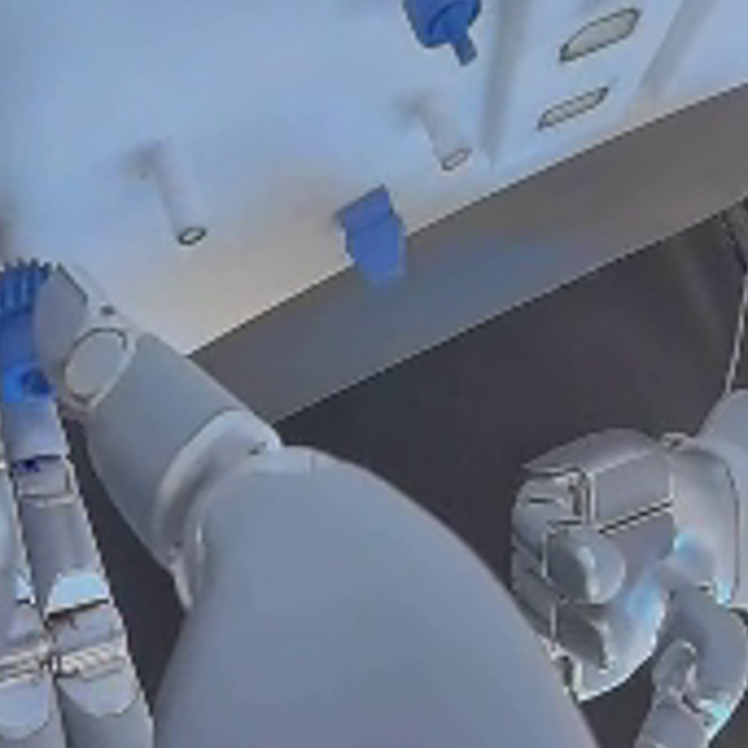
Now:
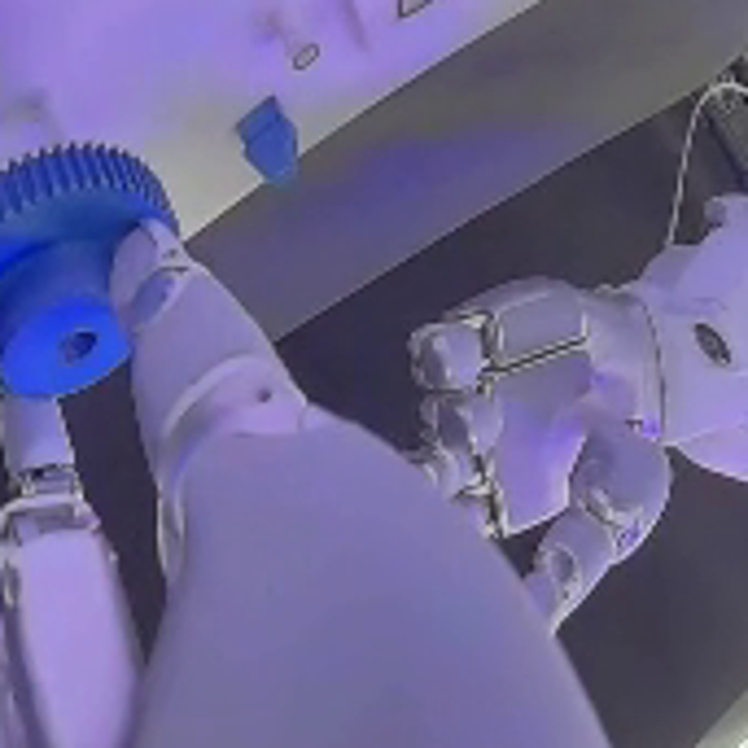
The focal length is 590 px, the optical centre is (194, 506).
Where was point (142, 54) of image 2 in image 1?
[279, 119]
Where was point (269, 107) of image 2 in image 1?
[379, 198]
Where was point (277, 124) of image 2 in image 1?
[389, 219]
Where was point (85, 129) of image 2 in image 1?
[189, 194]
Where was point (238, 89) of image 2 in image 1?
[355, 175]
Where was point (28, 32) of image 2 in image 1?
[167, 65]
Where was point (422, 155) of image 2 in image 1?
[485, 255]
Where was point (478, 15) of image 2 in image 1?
[595, 131]
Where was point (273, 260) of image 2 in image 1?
[315, 343]
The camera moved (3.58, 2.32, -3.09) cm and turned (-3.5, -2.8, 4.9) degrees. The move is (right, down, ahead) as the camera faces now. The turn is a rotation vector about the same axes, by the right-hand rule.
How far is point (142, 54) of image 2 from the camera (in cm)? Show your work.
Same point in image 1: (279, 119)
Lens distortion: too large to triangulate
Depth: about 15.7 cm
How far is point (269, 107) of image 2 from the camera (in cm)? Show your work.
Same point in image 1: (379, 198)
Lens distortion: too large to triangulate
Depth: about 20.9 cm
